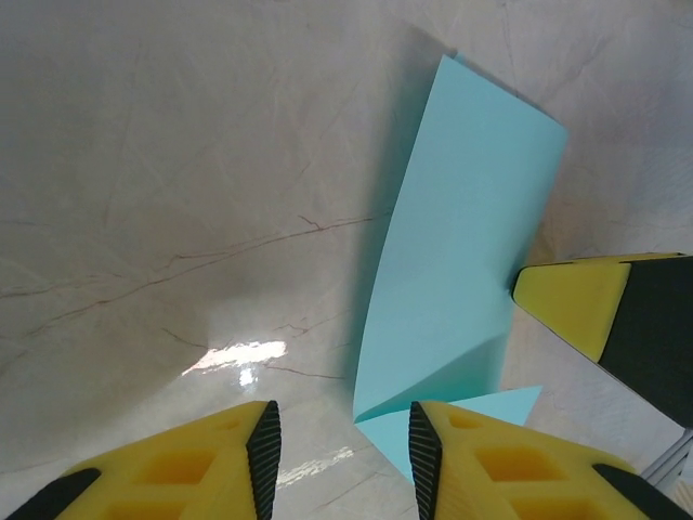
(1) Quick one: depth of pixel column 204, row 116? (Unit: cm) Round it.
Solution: In camera coordinates, pixel column 204, row 116 has a depth of 9 centimeters.
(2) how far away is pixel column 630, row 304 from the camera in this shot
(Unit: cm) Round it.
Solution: Along the camera's viewing axis, pixel column 630, row 304 is 14 centimeters out.
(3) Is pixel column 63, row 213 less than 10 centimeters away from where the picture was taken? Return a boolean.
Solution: true
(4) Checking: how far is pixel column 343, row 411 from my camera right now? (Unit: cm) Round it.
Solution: The depth of pixel column 343, row 411 is 14 centimeters.
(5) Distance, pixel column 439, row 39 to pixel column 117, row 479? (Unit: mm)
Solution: Going straight from pixel column 439, row 39 to pixel column 117, row 479 covers 126 millimeters.
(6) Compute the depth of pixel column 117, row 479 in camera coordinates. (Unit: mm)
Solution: The camera is separated from pixel column 117, row 479 by 60 millimeters.
